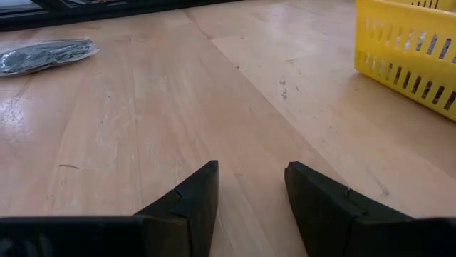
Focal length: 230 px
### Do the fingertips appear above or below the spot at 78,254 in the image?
above

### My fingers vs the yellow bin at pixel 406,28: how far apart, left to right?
right 0.098m

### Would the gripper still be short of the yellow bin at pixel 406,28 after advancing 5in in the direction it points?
no

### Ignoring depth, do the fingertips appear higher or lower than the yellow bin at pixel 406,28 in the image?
lower

